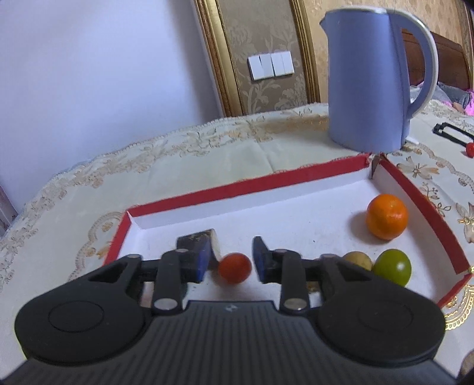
How wide should I open the fingers to get around the small red tomato (inches)? Round it. Leave out the unit.
1
What is the depth value of the red-walled tray (inches)? Round it. Leave out the unit.
9
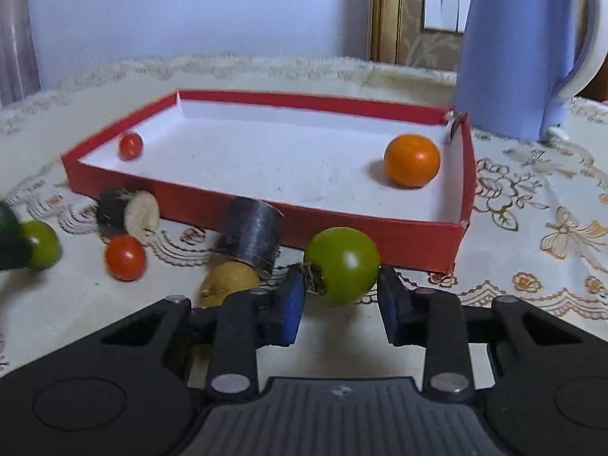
How wide should I open the fingers to get around the round green fruit (inches)? Round it. Leave out the unit.
1
What is the depth value of the round green fruit (inches)? Round it. Leave out the unit.
5
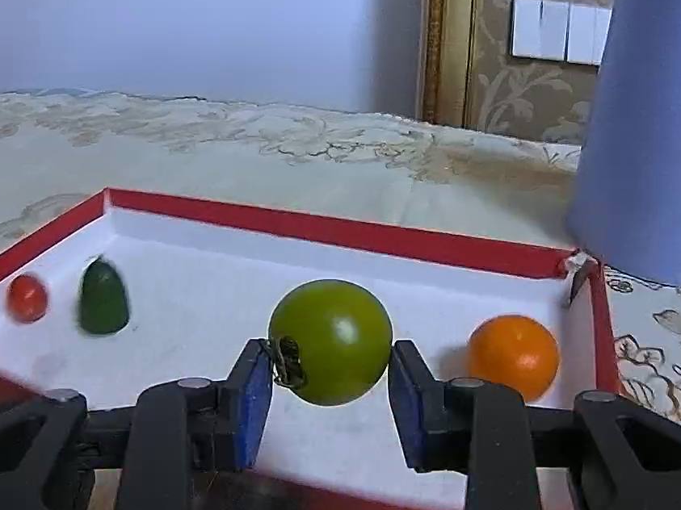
How wide should I open the fingers to get around the round green tomato @ (x=331, y=337) (inches)? Round it. Leave out the unit.
1
What is the depth value of the round green tomato @ (x=331, y=337) (inches)? Round it. Leave out the unit.
5
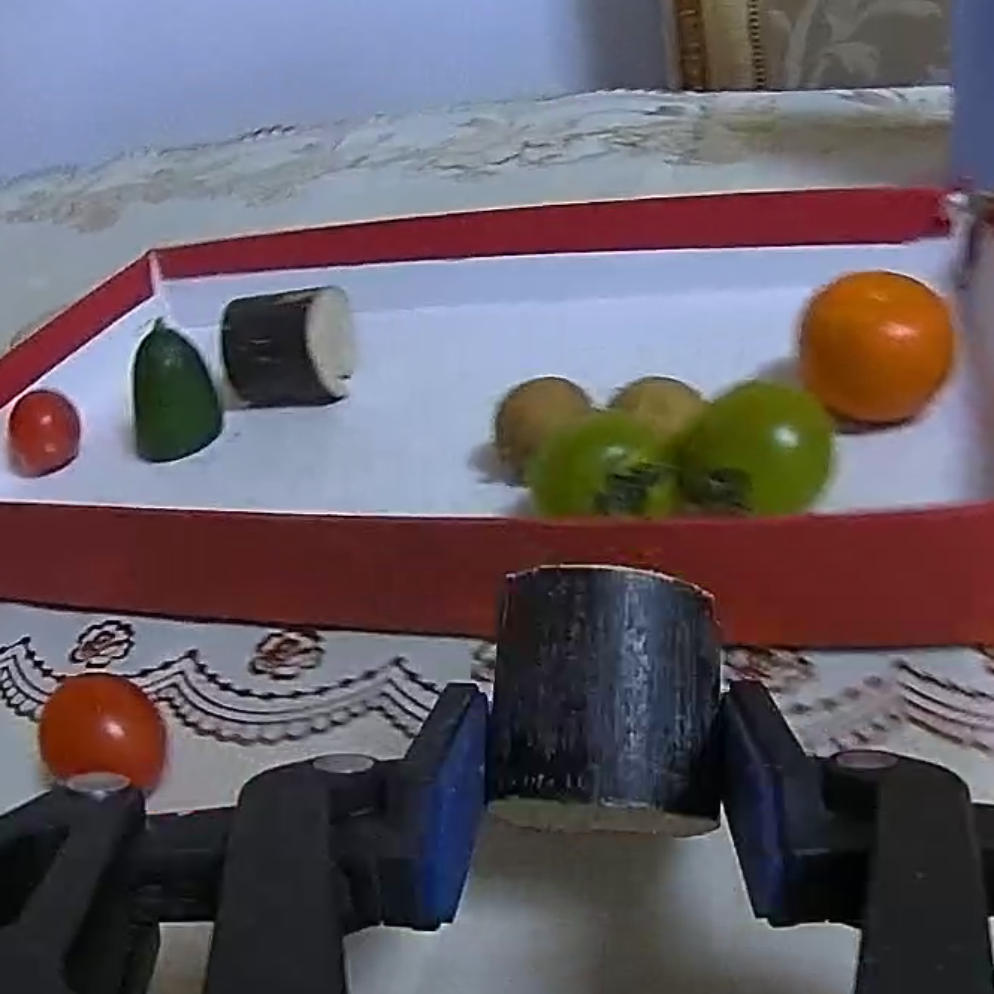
What is the depth value of the loose red tomato @ (x=103, y=730) (inches)? Round it. Leave out the unit.
8
